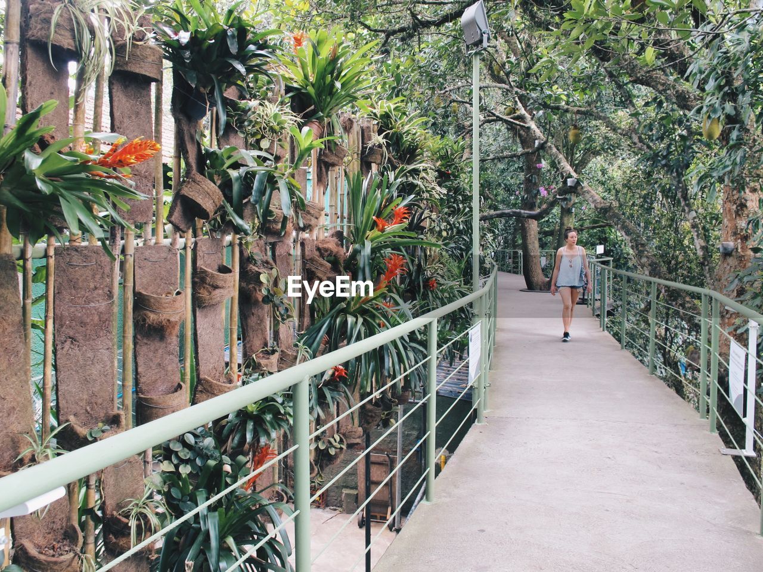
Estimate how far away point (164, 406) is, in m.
2.688
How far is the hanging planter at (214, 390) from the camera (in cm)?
306.6
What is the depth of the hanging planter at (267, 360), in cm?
351.4
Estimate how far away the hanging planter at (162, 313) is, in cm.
267.0
